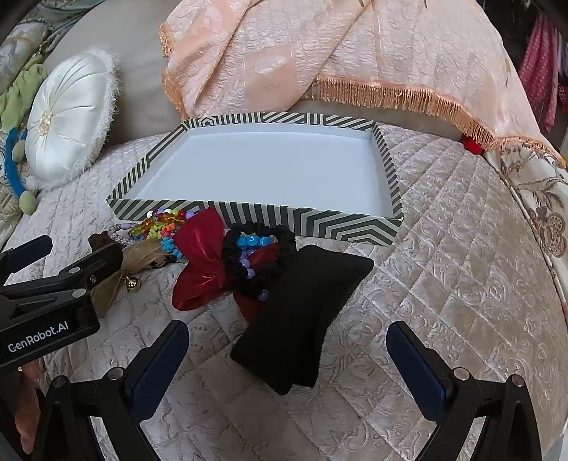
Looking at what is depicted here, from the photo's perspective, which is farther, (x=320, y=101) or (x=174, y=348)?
(x=320, y=101)

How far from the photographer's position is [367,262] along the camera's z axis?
159 mm

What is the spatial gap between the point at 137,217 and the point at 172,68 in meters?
0.336

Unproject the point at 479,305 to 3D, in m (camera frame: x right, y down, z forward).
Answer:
(0.182, 0.063, 0.154)

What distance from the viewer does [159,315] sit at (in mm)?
169

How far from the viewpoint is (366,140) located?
0.348 meters

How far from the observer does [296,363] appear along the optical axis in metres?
0.118

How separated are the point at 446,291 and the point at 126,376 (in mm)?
230

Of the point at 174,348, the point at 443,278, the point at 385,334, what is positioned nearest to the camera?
the point at 174,348

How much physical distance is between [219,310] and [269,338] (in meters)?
0.061

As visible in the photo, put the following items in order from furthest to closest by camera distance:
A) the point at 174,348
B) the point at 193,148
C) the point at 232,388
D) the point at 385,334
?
1. the point at 193,148
2. the point at 385,334
3. the point at 232,388
4. the point at 174,348

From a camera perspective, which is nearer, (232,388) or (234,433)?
(234,433)

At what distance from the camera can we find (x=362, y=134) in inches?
13.56

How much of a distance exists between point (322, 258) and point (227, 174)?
0.635ft

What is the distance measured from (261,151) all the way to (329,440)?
0.339 metres

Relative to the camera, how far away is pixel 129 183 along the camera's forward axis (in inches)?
10.60

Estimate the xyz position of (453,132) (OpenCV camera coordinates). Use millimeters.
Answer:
(396, -245, 418)

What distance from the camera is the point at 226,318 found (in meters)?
0.167

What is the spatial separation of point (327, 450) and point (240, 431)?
58 mm

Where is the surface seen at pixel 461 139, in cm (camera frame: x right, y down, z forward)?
(42.9, -23.8, 42.6)

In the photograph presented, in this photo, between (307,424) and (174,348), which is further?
(307,424)

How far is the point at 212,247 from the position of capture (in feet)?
0.595

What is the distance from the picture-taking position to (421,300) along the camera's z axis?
0.548 ft
